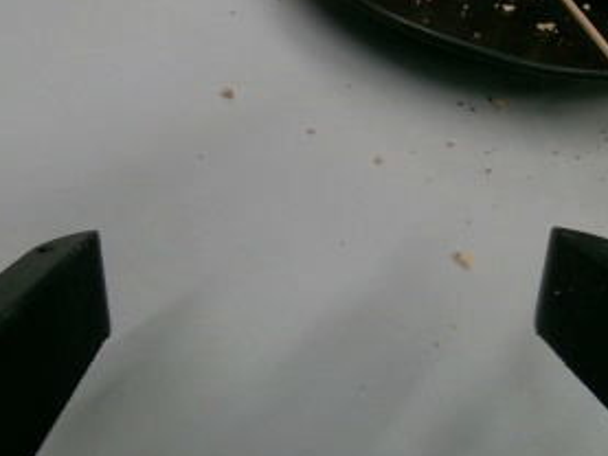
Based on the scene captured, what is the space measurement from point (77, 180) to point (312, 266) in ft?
0.24

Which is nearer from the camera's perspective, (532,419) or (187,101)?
(532,419)

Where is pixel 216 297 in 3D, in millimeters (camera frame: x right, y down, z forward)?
(-23, 18, 122)

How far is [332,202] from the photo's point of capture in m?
0.14

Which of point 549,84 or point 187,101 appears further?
point 549,84

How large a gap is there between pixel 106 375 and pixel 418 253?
0.288 ft

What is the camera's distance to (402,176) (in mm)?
153

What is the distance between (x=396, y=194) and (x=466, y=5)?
97 millimetres

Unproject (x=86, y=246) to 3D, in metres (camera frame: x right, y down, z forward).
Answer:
(-0.038, 0.003, 0.081)

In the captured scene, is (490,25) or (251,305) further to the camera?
(490,25)

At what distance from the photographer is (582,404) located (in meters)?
0.12

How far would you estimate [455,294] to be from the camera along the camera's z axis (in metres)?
0.13

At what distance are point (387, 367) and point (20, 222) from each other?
10.4cm

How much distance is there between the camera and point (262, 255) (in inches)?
5.13

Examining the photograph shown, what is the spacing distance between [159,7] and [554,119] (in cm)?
15.6

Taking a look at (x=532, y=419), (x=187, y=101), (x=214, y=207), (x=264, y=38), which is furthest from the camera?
(x=264, y=38)

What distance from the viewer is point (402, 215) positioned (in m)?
0.14

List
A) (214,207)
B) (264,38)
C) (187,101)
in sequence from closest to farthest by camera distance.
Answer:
(214,207) → (187,101) → (264,38)

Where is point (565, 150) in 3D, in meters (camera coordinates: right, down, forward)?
(0.089, -0.027, 0.169)

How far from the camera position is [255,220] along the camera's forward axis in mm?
136

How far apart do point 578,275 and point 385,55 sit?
12.5 cm

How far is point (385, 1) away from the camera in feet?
0.57

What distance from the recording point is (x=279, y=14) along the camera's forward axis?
191 mm
